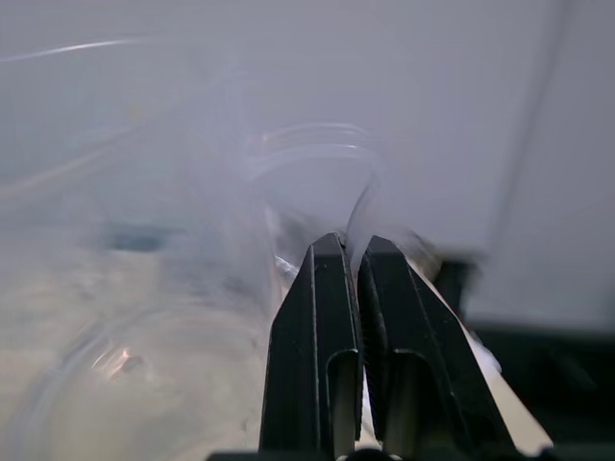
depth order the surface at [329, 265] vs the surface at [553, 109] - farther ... the surface at [553, 109]
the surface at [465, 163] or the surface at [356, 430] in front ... the surface at [356, 430]
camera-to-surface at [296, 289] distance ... 0.069 metres
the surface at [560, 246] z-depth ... 0.915 metres
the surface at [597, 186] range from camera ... 0.835 metres
